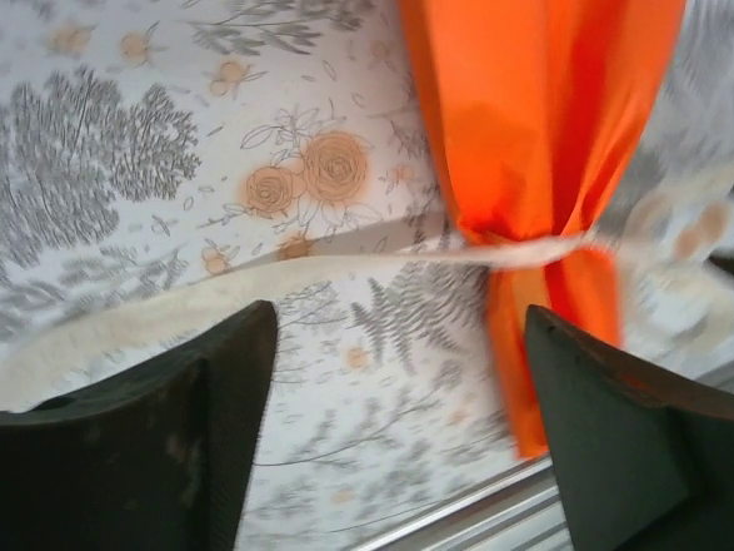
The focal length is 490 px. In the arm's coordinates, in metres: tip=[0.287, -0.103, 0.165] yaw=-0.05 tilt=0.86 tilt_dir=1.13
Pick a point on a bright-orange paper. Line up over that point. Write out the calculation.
Bright-orange paper: pixel (563, 119)
Where the gripper would land: (294, 259)
Error right in the image: about 0.159 m
Error up in the image: about 0.086 m
Image right, in the arm's axes = (cos(yaw), sin(yaw)) = (cos(-0.05), sin(-0.05)) = (0.999, -0.050)
Image up, in the arm's axes = (-sin(yaw), cos(yaw)) = (0.050, 0.999)
Move = error right * image right + error up * image up = 0.159 * (0.999, -0.050) + 0.086 * (0.050, 0.999) = (0.163, 0.078) m
Goal = tip + move = (0.287, -0.103) + (0.163, 0.078) = (0.450, -0.025) m
Length of the move = sqrt(0.163^2 + 0.078^2) = 0.181 m
Lined up already (within 0.02 m)? 0.181 >= 0.02, so no
